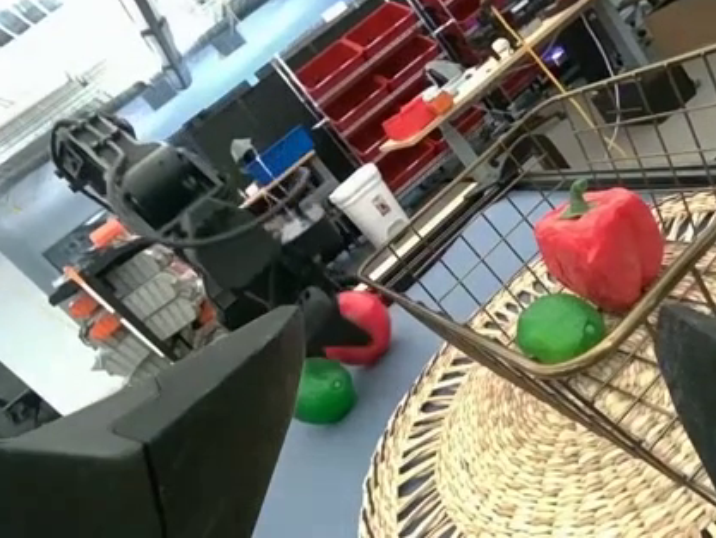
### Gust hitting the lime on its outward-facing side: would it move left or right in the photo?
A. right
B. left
B

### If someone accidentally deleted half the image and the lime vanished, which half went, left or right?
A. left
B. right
B

